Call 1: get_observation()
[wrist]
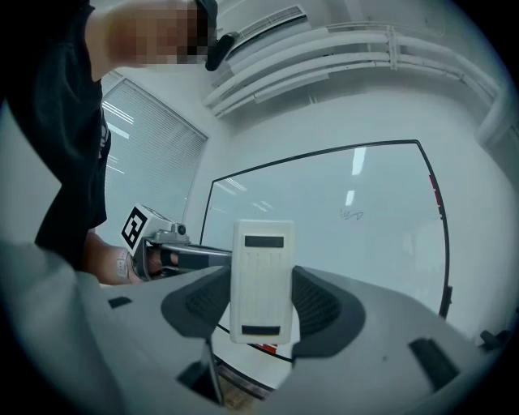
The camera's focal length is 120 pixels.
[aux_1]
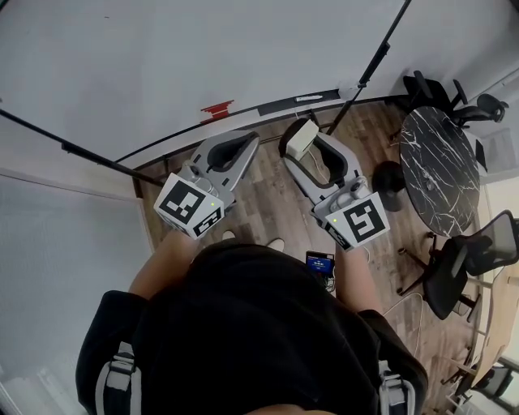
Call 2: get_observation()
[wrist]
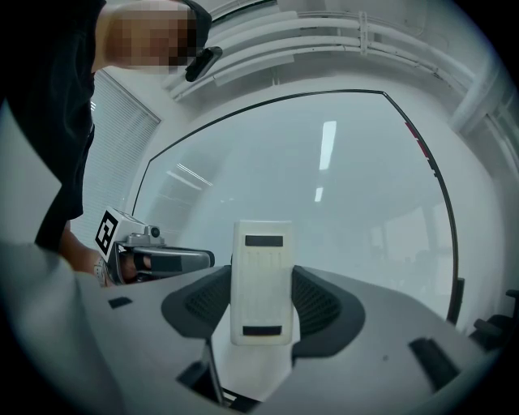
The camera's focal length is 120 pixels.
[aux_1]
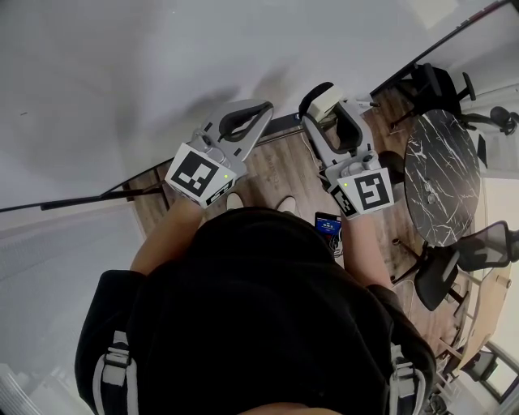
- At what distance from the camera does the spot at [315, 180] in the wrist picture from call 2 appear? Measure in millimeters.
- approx. 225 mm
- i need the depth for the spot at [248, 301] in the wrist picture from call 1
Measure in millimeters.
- approx. 98 mm
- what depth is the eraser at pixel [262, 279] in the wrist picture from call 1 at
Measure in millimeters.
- approx. 102 mm
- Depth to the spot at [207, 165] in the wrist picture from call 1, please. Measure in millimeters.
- approx. 1245 mm
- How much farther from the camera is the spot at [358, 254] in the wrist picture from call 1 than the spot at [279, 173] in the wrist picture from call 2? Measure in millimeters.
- 72 mm
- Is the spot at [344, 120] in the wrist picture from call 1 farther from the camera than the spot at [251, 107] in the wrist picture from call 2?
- yes
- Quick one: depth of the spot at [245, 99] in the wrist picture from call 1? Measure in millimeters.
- approx. 1085 mm
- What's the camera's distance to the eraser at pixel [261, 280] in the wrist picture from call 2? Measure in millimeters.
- approx. 98 mm
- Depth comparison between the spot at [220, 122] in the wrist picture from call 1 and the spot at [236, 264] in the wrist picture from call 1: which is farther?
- the spot at [220, 122] in the wrist picture from call 1
